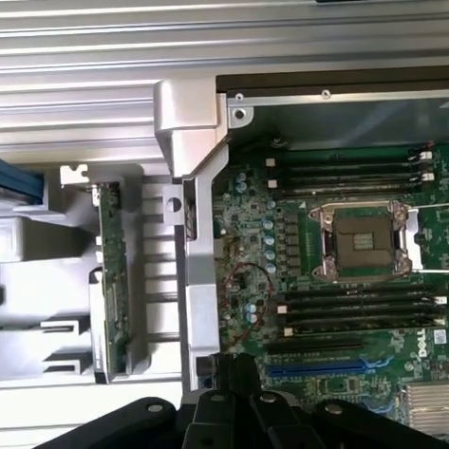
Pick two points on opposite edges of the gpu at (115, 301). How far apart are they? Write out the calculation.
True size ≈ 16.3 cm
Edge pixels: (110, 182), (119, 373)
Apparent size = √((119 − 110)² + (373 − 182)²) = 191 px
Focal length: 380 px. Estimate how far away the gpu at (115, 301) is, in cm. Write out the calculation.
Distance = focal length × true size / apparent size = 380 × 16.3 / 191 = 32.4 cm
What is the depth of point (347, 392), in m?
0.351
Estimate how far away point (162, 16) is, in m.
0.392
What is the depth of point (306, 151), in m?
0.361
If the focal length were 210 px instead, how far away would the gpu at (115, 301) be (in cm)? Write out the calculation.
Distance = focal length × true size / apparent size = 210 × 16.3 / 191 = 17.9 cm
